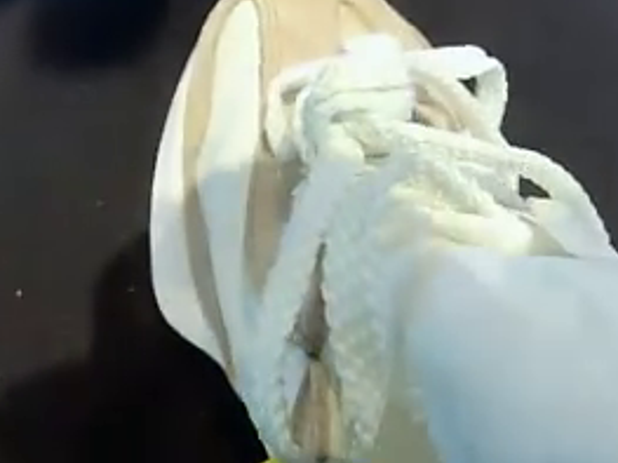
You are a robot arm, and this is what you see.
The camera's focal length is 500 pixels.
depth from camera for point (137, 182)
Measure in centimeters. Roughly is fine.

18

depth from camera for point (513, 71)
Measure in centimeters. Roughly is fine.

21

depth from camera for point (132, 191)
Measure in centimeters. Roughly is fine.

18

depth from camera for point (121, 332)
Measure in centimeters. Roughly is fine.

17

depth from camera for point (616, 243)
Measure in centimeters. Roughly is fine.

20

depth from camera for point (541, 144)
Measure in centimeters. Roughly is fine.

20

